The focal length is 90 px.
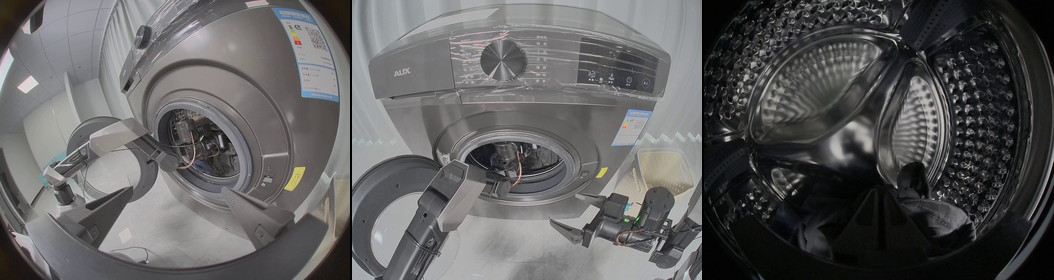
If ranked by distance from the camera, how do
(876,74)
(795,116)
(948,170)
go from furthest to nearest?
(948,170), (876,74), (795,116)

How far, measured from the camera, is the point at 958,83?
0.144 meters

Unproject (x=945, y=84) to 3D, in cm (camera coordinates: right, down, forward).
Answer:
(16.0, -13.2, 17.4)

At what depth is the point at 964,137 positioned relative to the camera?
175 millimetres

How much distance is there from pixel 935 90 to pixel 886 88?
0.494ft

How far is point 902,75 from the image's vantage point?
0.163 metres

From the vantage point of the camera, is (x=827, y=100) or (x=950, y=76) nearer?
(x=827, y=100)

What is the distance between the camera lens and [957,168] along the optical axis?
0.618 feet

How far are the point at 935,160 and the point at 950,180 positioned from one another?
0.071m

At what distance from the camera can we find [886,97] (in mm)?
149

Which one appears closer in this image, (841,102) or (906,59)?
(841,102)

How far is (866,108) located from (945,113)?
21.3 centimetres

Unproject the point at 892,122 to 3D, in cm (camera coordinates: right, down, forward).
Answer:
(2.4, -3.1, 16.3)

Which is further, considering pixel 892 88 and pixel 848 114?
pixel 892 88

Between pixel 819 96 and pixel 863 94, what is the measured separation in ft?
0.224

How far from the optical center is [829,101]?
0.408 ft

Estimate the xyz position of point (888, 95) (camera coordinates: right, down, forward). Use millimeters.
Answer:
(18, -75, 151)

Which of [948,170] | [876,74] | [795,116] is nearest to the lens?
[795,116]

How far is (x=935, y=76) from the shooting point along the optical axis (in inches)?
7.19

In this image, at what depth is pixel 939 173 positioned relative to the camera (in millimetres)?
239

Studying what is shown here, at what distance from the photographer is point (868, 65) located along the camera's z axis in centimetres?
14.2

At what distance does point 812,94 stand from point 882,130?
125mm
